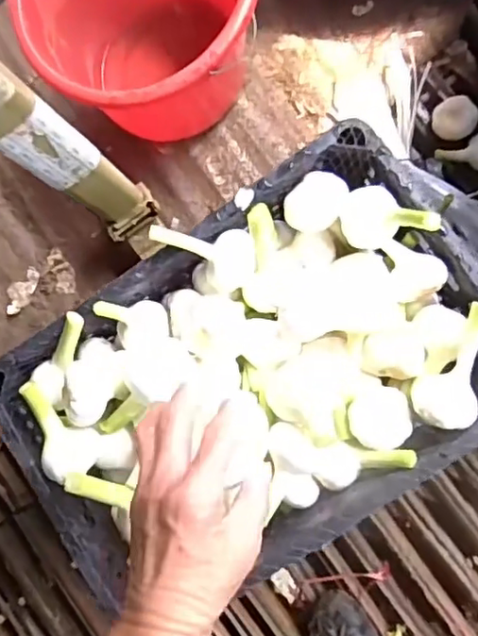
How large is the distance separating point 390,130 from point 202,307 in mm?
455

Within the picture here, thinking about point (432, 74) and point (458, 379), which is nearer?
point (458, 379)

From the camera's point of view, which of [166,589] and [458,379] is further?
[458,379]

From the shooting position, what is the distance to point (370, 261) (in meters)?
0.578

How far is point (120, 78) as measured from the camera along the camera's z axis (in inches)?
36.51

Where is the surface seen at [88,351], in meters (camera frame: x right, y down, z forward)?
(-0.157, 0.035, 0.619)

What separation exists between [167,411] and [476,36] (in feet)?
2.685

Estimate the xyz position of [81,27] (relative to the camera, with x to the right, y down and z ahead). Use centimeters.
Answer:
(-22.6, -41.8, 85.1)

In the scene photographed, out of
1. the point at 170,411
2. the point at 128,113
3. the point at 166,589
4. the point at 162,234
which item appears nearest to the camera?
the point at 166,589

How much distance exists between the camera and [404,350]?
0.564 m

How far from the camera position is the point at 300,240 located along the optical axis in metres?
0.589

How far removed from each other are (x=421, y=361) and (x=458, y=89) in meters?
0.532

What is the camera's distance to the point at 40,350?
578 millimetres

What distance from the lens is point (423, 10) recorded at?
35.25 inches

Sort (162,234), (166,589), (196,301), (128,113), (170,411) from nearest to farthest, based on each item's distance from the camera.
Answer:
(166,589)
(170,411)
(162,234)
(196,301)
(128,113)

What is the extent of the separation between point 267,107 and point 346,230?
1.340ft

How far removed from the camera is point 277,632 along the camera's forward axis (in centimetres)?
85.2

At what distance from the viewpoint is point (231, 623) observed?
88.0cm

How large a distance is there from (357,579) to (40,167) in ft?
2.249

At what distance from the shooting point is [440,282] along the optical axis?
553 millimetres

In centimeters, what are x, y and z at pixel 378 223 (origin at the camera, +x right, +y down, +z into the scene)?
(12.9, -8.9, 57.0)

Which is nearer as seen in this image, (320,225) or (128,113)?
(320,225)

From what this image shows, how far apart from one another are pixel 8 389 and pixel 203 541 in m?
0.330
